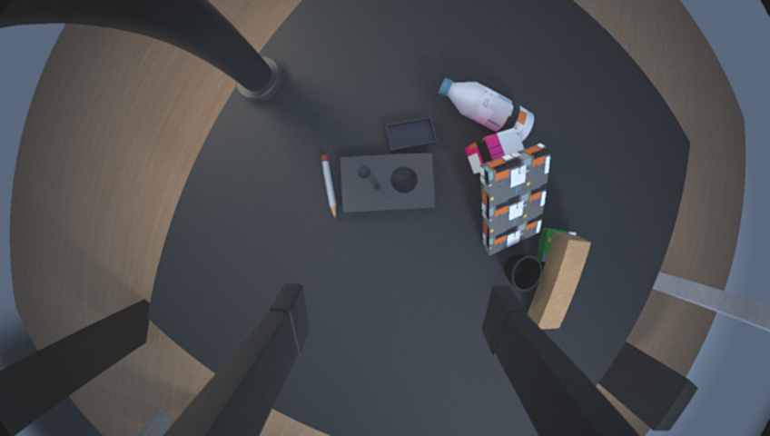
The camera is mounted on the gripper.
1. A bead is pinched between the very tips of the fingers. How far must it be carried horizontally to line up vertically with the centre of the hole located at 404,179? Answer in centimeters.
8.4
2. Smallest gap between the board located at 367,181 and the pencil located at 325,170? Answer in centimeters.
1.2
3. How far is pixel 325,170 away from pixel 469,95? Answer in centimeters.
26.3
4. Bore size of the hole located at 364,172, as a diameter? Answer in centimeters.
2.1
